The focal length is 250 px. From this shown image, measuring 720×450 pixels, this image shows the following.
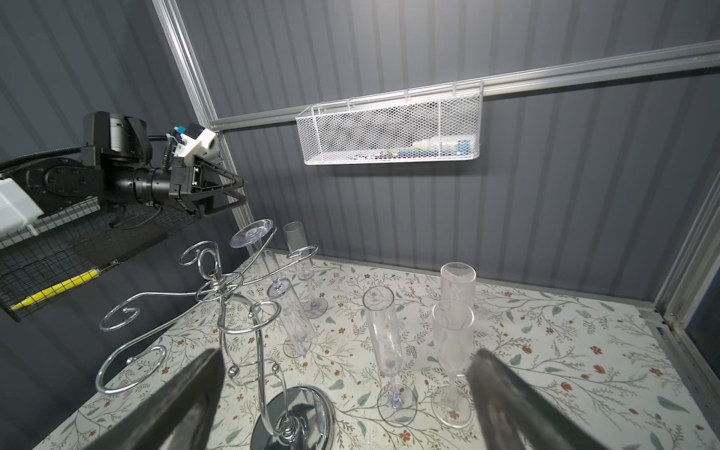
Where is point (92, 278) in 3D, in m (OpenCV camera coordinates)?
(-0.514, 0.112, 0.509)

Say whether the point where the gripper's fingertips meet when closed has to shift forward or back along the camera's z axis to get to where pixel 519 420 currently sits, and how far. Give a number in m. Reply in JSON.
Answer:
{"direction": "back", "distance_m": 0.021}

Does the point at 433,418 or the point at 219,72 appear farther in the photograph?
the point at 219,72

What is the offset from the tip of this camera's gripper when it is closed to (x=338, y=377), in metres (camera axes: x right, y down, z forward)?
(-0.017, 0.258, 0.431)

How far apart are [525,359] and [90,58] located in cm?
114.2

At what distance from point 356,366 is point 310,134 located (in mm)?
501

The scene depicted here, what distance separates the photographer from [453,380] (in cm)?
41.0

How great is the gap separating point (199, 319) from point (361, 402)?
0.541 m

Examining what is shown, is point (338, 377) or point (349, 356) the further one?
point (349, 356)

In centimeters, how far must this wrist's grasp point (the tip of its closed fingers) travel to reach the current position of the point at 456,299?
37.5

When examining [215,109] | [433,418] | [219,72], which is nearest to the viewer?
[433,418]

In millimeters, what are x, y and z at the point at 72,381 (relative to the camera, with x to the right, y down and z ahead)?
(-650, 362, 596)

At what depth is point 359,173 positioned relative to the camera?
2.383 feet

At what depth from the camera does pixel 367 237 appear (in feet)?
2.710

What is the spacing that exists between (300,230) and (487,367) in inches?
21.01

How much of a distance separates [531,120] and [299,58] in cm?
55.0

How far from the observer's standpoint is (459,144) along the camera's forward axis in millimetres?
475

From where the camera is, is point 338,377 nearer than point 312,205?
Yes

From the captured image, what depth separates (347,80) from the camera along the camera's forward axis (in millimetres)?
620

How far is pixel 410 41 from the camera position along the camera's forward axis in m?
0.529

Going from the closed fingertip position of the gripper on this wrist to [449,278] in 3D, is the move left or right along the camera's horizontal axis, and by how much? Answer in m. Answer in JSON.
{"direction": "right", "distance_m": 0.172}

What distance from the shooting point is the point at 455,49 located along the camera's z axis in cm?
50.4

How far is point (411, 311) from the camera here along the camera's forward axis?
63.5cm

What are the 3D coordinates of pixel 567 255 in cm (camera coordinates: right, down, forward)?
(52.1, 7.9, 59.2)

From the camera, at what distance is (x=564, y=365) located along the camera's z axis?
0.465 meters

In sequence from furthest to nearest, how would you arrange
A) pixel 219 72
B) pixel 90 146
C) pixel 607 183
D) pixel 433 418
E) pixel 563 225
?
pixel 219 72 → pixel 563 225 → pixel 607 183 → pixel 433 418 → pixel 90 146

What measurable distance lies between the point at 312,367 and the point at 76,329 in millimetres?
574
